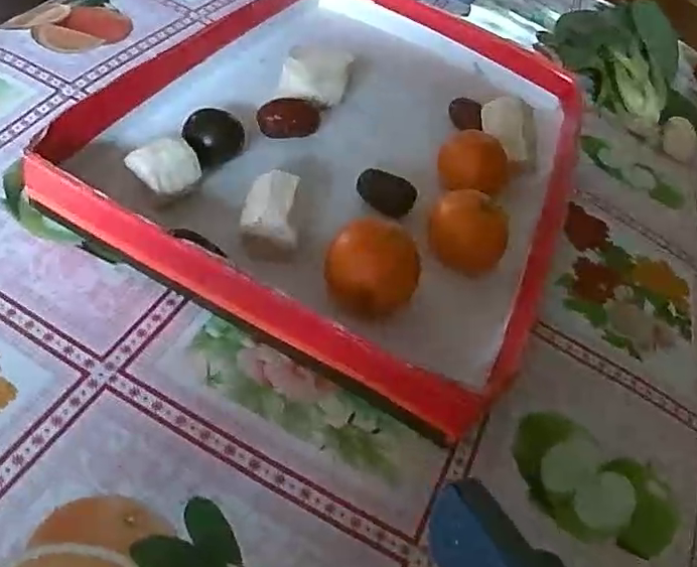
What's the distance from my viewpoint to the surface at [682, 482]? No need to be exact. Tell me briefly. Around 23 cm.
Find the depth of the surface at [479, 555]. No need to be exact. Tell me briefly. Close to 9 cm.
Estimate the true distance between the surface at [435, 58] and the surface at [189, 357]. No need to be exact. Tell me briefly. About 29 cm.
Quick check: how far is the surface at [488, 359] from the surface at [479, 555]? No need to be exact. Tell me briefly. Just about 15 cm.
Tell me: the surface at [189, 357] or the surface at [488, 359], which is nearer the camera? Tell me briefly. The surface at [189, 357], it seems.
Check: the surface at [435, 58] nearer than 20 cm to camera? Answer yes or no. no
Estimate the true distance between the surface at [470, 518] and the surface at [583, 154]. No need to be exact. Tell me briefly. Estimated: 33 cm.
